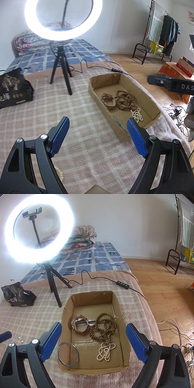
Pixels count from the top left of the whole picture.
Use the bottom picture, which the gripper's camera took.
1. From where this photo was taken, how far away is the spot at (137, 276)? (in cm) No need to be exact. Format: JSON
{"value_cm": 113}
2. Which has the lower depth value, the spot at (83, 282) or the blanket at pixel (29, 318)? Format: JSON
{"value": "blanket at pixel (29, 318)"}
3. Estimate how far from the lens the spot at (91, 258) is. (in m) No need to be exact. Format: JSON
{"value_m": 0.82}
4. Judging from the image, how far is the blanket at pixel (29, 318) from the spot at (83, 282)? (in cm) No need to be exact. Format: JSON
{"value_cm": 34}
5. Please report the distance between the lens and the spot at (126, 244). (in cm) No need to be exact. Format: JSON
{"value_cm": 144}
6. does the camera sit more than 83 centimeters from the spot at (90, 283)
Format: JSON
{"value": false}
